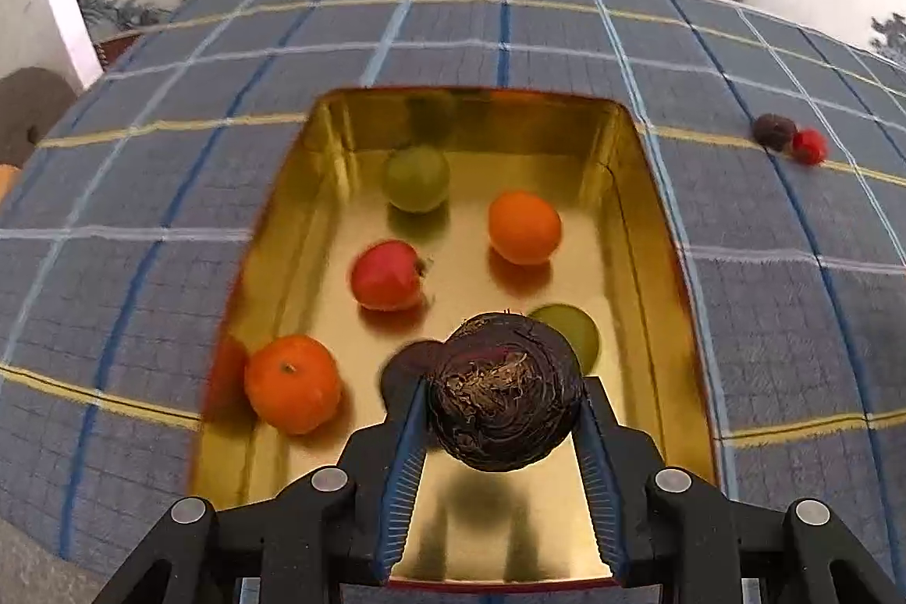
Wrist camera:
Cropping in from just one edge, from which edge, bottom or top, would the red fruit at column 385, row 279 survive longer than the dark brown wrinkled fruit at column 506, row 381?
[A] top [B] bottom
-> B
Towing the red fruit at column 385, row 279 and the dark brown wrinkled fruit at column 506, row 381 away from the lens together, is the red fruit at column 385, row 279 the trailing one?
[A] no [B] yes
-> A
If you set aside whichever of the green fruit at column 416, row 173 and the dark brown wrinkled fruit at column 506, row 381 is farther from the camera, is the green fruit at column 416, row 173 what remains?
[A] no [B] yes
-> A
